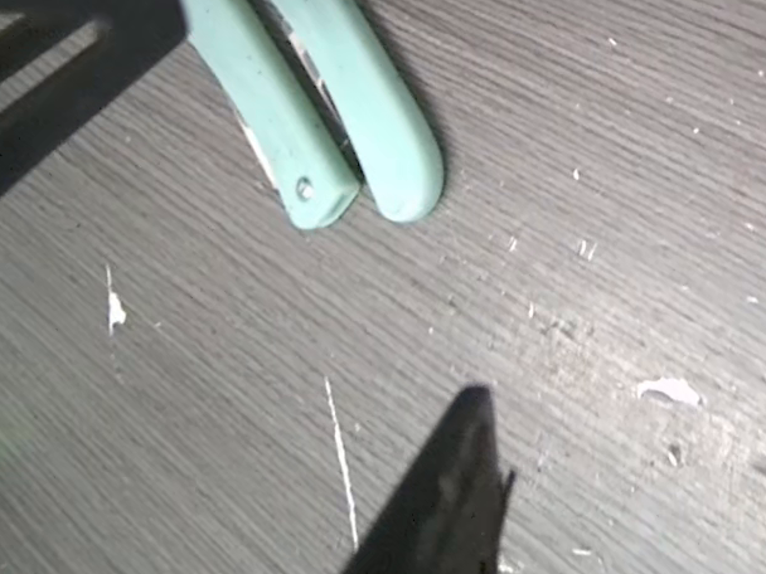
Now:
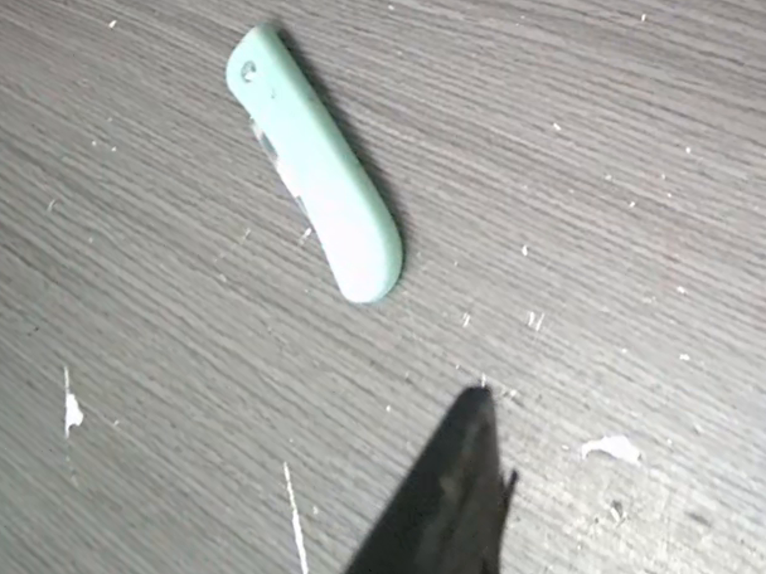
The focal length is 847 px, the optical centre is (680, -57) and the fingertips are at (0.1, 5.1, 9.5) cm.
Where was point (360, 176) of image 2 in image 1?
[399, 88]
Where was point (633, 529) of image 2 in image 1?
[691, 476]
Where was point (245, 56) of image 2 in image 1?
out of view
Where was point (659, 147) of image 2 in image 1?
[728, 69]
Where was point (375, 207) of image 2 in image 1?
[414, 122]
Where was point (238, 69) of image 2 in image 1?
out of view
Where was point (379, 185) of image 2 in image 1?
[419, 98]
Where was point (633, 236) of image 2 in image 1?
[696, 165]
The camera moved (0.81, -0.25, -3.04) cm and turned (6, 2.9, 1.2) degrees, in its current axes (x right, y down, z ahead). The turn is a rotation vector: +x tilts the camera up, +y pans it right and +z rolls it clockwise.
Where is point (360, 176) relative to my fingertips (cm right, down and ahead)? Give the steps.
Same point in image 1: (399, 88)
Lens distortion: small, but non-square pixels can throw off triangulation
Depth by eye: about 26.6 cm
Right of the camera: about -10.0 cm
Down from the camera: about 6.8 cm
From the fingertips = (right, down, depth) - fingertips = (-10.0, 6.8, 26.6) - (0.1, 5.1, 9.5) = (-10.1, 1.7, 17.1) cm
Is that point where the fingertips would close? no
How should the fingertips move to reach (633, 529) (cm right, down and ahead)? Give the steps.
Same point in image 1: (691, 476)
Lens distortion: small
Without the rotation = (691, 476) rotated by (-6, -2.9, -1.2) degrees = (660, 609)
Parallax in y = 609 - 529 = 80 px
Pixels from centre = 609 - (-57) = 666 px
Depth = (focal length * move down - pixels from centre * move ahead) / parallax = (847 * (-0.25) - 666 * (-3.04)) / 80 = (-211.75 - (-2024.64)) / 80 = 1812.89 / 80 = 22.7 cm
Right of the camera: about -1.3 cm
Down from the camera: about 14.7 cm
From the fingertips = (right, down, depth) - fingertips = (-1.3, 14.7, 22.7) - (0.1, 5.1, 9.5) = (-1.4, 9.6, 13.2) cm
Is that point where the fingertips would close? no
